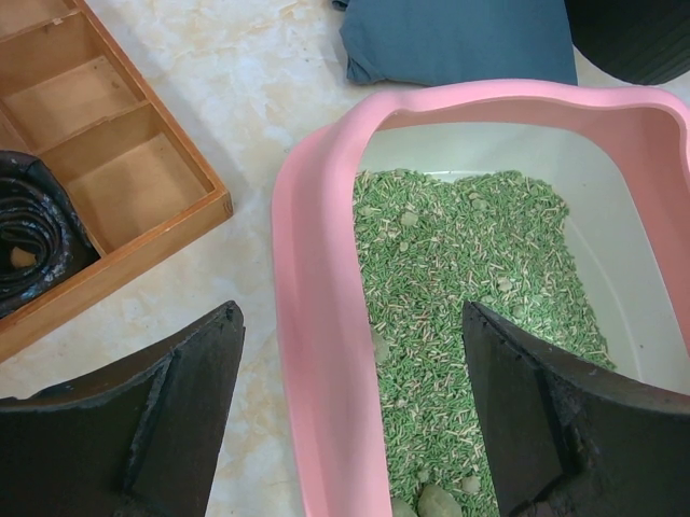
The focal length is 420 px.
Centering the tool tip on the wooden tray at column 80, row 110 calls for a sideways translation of 21.4cm left.
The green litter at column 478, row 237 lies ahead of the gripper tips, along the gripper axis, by 15.6cm.
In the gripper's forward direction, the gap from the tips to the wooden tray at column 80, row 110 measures 21.4cm.
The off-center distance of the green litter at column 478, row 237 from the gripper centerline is 10.2cm right.
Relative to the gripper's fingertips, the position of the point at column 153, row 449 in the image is lower.
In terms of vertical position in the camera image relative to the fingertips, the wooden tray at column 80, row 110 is further up.
